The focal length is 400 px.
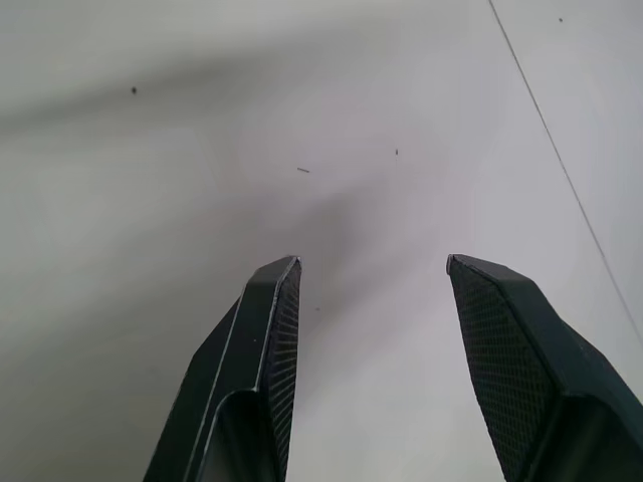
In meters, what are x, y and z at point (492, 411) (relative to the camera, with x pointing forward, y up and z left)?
(0.077, -0.033, -0.034)

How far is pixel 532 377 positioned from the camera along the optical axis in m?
0.061

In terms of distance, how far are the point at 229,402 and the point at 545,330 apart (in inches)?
2.00

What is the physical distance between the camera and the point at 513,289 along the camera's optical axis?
7.2cm

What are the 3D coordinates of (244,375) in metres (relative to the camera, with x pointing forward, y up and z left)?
(0.061, -0.021, 0.011)

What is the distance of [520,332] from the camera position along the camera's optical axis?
0.065 m

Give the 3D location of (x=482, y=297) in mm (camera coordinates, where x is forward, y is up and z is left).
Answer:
(80, -12, -34)

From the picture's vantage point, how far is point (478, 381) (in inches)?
3.32

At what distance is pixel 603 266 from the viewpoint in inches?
10.74

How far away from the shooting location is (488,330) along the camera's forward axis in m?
0.078

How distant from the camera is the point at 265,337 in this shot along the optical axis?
66mm

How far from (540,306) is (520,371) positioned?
0.038 feet

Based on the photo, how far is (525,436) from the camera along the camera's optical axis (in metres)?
0.064

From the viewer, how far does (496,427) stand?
75 mm

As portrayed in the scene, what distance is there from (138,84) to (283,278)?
11.4cm

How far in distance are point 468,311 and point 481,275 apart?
13mm
